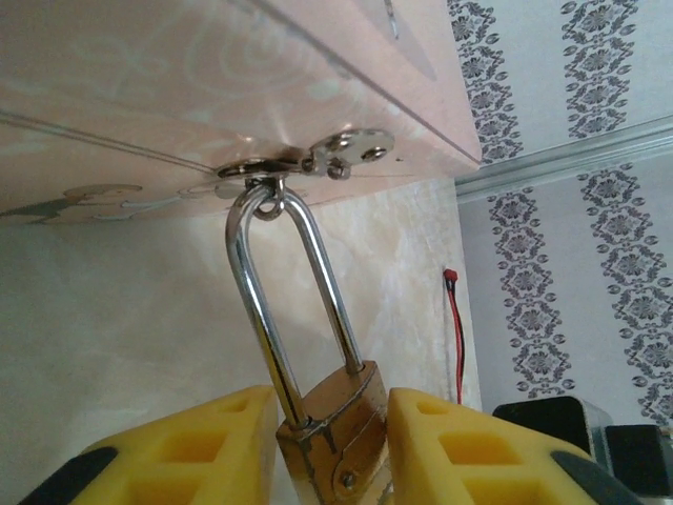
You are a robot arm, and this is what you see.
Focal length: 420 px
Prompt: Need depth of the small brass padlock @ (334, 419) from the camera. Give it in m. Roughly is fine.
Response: ~0.08 m.

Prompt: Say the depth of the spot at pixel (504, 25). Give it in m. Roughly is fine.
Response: ~0.45 m.

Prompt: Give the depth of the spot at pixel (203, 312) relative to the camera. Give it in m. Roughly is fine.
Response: ~0.14 m.

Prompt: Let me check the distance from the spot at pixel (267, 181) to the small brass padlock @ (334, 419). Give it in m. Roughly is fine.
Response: ~0.05 m.

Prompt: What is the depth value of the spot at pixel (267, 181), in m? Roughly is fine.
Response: ~0.08 m.

